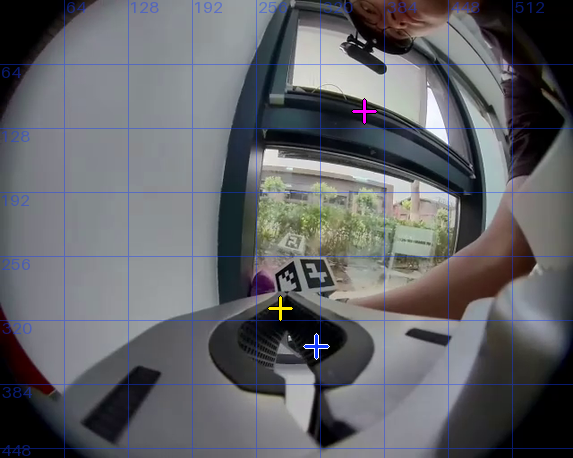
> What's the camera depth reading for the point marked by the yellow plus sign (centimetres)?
about 7.4 cm
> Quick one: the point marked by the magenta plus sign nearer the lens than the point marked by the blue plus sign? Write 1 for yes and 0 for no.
0
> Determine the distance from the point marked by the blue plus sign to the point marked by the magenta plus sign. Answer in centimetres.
about 39.4 cm
